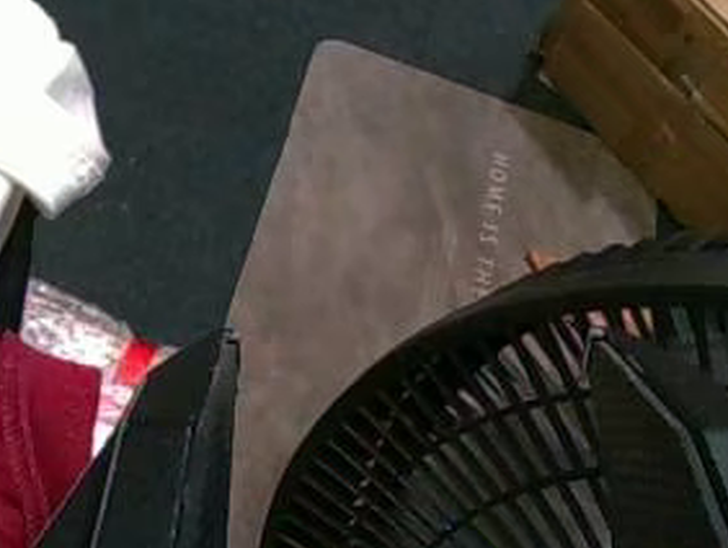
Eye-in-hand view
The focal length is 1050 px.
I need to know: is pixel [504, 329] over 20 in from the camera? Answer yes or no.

no

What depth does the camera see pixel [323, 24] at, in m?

0.970 m

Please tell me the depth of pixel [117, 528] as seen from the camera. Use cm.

7.9 cm

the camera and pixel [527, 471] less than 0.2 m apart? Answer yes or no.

no

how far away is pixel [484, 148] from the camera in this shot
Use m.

0.957 m

